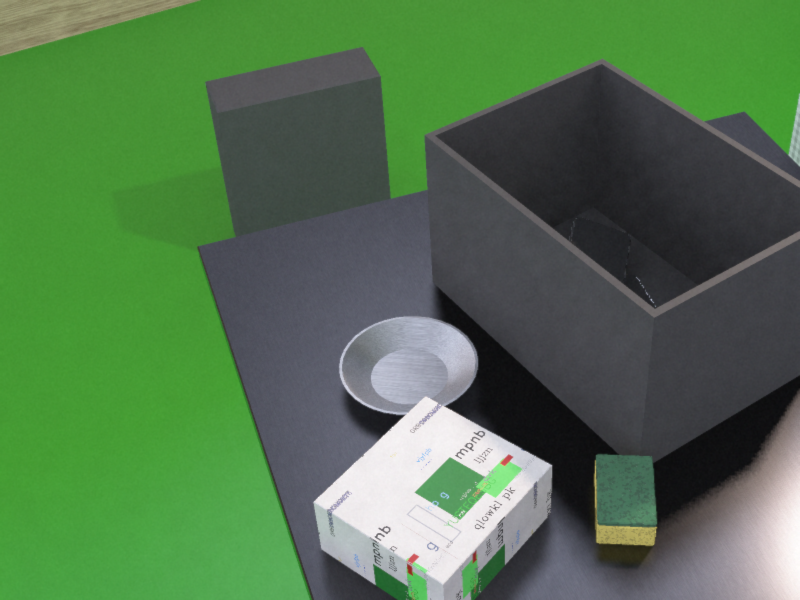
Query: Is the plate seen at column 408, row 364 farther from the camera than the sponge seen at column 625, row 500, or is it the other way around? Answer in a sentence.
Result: Of the pair the plate seen at column 408, row 364 and the sponge seen at column 625, row 500, the one farther out is the plate.
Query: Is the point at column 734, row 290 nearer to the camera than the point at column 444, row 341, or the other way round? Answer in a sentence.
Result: The nearer to the camera, of the point at column 444, row 341 and the point at column 734, row 290, is the point at column 734, row 290.
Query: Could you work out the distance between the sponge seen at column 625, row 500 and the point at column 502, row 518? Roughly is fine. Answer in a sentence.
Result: In the real scene, the sponge seen at column 625, row 500 and the point at column 502, row 518 are separated by 14 cm, point to point.
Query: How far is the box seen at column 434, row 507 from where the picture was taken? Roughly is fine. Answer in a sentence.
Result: Seen from the camera, the box seen at column 434, row 507 lies at a depth of 117 cm.
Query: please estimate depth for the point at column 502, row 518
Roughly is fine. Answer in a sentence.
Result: The depth of the point at column 502, row 518 is 116 cm.
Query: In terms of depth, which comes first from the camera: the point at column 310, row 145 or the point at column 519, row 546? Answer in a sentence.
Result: From the camera's viewpoint, the closer of the point at column 310, row 145 and the point at column 519, row 546 is the point at column 519, row 546.
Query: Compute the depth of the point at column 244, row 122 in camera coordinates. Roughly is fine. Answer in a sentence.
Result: In this image, the depth of the point at column 244, row 122 is roughly 281 cm.
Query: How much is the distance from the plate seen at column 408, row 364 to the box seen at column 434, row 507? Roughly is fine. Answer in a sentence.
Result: Between the plate seen at column 408, row 364 and the box seen at column 434, row 507, the distance is 28 cm.
